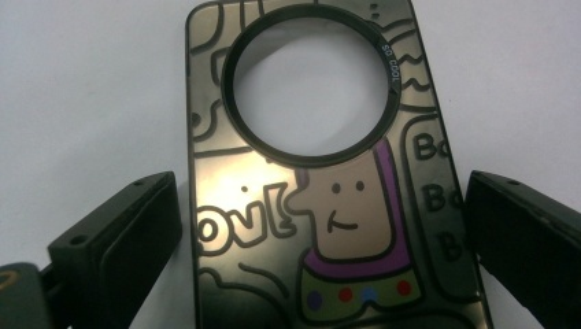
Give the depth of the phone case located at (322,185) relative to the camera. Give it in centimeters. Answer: 8.8 cm
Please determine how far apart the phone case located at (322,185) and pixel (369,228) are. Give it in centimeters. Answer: 1.8 cm
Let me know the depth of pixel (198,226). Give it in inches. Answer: 3.3 in
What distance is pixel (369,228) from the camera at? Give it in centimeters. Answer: 8.4 cm
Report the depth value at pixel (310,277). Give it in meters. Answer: 0.082 m
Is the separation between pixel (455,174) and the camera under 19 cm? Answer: yes
